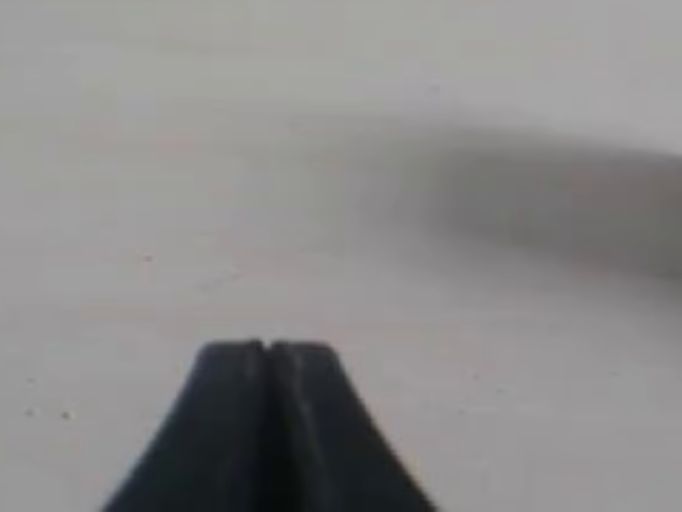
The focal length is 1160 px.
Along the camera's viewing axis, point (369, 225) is four hundred ten millimetres out.
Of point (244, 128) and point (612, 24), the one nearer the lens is point (244, 128).
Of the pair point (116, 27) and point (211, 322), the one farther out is point (116, 27).
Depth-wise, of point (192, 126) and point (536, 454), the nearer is point (536, 454).
